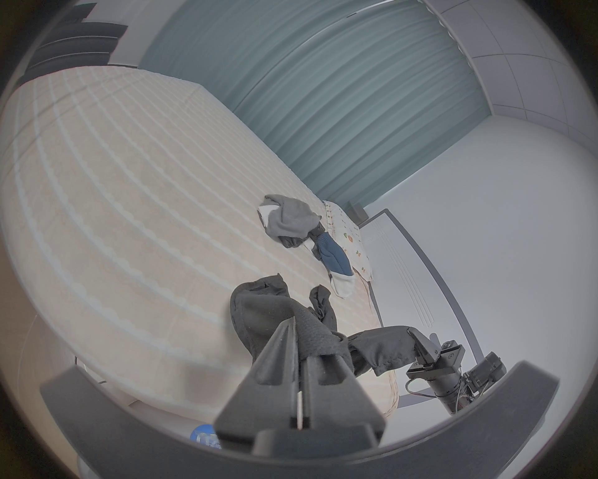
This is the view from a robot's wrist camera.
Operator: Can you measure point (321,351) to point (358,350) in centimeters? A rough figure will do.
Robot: A string stretched from point (321,351) to point (358,350) would measure 21 cm.
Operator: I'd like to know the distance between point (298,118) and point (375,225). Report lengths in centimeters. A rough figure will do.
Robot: A string stretched from point (298,118) to point (375,225) would measure 122 cm.
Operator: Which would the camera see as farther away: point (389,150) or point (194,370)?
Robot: Of point (389,150) and point (194,370), the more distant from the viewpoint is point (389,150).
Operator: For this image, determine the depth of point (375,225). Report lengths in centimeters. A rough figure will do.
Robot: The z-distance from the camera to point (375,225) is 141 cm.
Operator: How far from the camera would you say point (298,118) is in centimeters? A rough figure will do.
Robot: By my estimate, point (298,118) is 128 cm from the camera.
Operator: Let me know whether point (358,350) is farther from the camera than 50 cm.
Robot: nope
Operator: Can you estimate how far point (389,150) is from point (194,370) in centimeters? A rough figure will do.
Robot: A straight line from point (194,370) to point (389,150) would be 196 cm long.
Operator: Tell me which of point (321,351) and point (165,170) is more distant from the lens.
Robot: Out of point (321,351) and point (165,170), the one further from the camera is point (165,170).
